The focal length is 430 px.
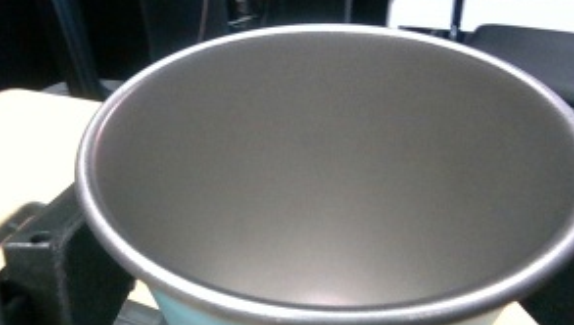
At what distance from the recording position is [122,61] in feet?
4.80

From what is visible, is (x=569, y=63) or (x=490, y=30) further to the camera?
(x=490, y=30)

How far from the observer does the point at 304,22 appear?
1824 millimetres

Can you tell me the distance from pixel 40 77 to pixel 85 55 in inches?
6.38

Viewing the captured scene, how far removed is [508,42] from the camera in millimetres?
1029

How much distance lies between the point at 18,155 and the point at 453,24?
889mm

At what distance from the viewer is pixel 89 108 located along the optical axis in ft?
1.63

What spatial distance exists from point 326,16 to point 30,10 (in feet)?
3.34

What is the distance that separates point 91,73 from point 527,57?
1.30m

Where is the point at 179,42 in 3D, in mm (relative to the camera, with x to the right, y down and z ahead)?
(-363, -405, 1413)

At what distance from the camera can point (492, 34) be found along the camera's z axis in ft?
3.53

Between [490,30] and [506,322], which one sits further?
[490,30]

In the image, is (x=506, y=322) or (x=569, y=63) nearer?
(x=506, y=322)

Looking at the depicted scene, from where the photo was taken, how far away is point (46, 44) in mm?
1365

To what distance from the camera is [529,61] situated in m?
0.94

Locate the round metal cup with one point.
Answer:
(335, 212)

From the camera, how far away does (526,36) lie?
1.06 metres

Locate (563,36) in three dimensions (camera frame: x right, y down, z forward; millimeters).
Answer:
(669, -307, 1056)
